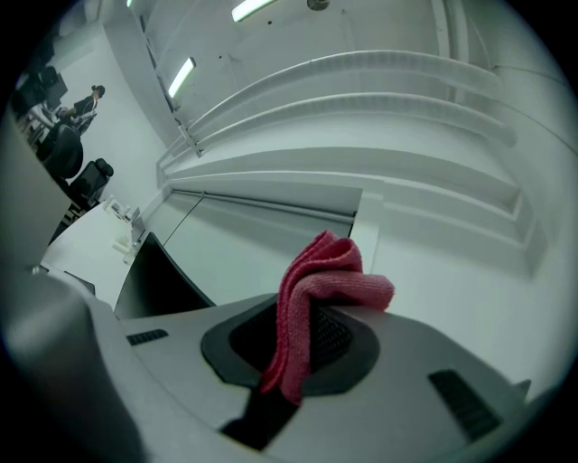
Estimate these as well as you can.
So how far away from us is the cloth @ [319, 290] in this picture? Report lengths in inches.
Depth: 3.2 in.
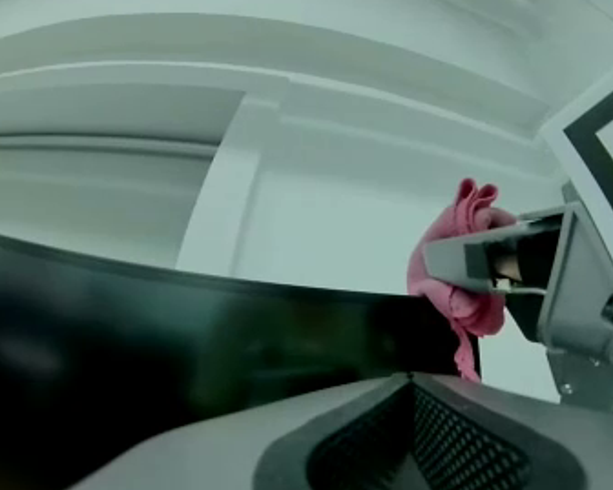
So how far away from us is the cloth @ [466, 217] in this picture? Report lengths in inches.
Depth: 6.4 in.
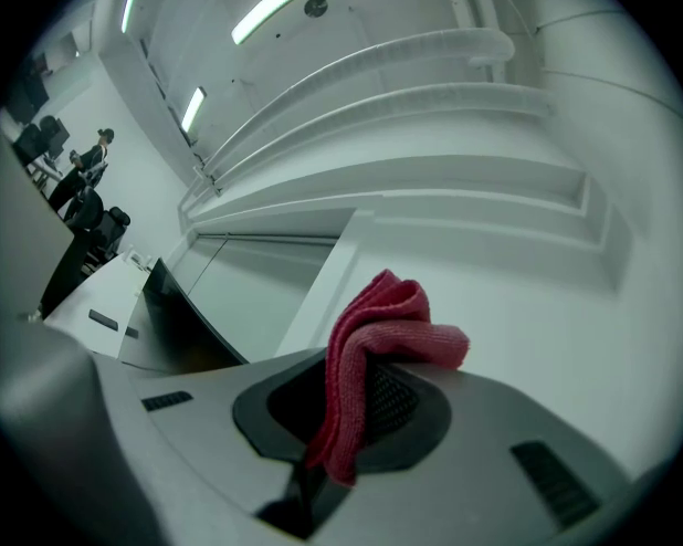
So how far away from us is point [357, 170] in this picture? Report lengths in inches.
Depth: 29.4 in.
